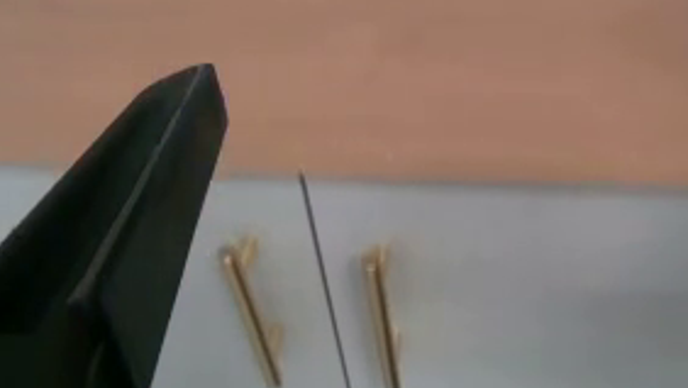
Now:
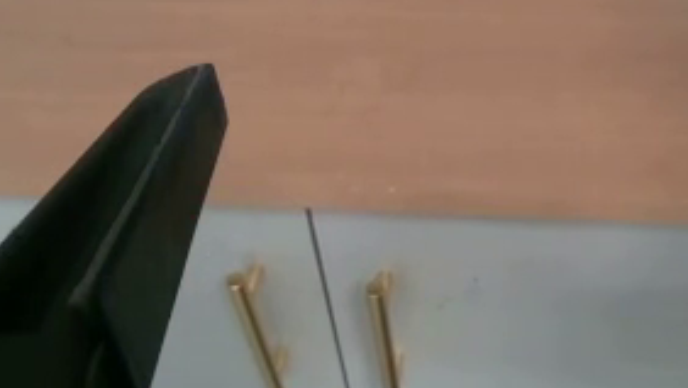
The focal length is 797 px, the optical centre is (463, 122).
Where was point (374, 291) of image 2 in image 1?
[370, 264]
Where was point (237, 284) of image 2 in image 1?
[230, 256]
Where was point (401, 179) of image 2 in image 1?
[399, 144]
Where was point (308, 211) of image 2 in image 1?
[302, 178]
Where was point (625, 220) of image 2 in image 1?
[632, 187]
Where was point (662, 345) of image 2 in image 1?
[669, 323]
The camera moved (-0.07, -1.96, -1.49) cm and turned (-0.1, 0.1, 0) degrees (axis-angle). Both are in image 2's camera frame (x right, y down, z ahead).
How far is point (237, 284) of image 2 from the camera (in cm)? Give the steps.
Match in image 1: (230, 256)
Lens distortion: small
Corrected for the turn = (230, 256) rotated by (0.1, -0.1, 0) degrees = (229, 255)
Shift in y = 255 - 284 = -29 px
Pixels from centre = 255 - 122 = 133 px
Depth = (focal length × move down - pixels from centre × move ahead) / shift = (797 × (-1.96) - 133 × (-1.49)) / (-29) = (-1562.12 - (-198.17)) / (-29) = -1363.95 / (-29) = 47.0 cm
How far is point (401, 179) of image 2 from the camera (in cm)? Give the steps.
Match in image 1: (399, 144)
Lens distortion: small
Corrected for the turn = (399, 144) rotated by (0.1, -0.1, 0) degrees = (398, 143)
Shift in y = 143 - 179 = -36 px
Pixels from centre = 143 - 122 = 21 px
Depth = (focal length × move down - pixels from centre × move ahead) / shift = (797 × (-1.96) - 21 × (-1.49)) / (-36) = (-1562.12 - (-31.29)) / (-36) = -1530.83 / (-36) = 42.5 cm
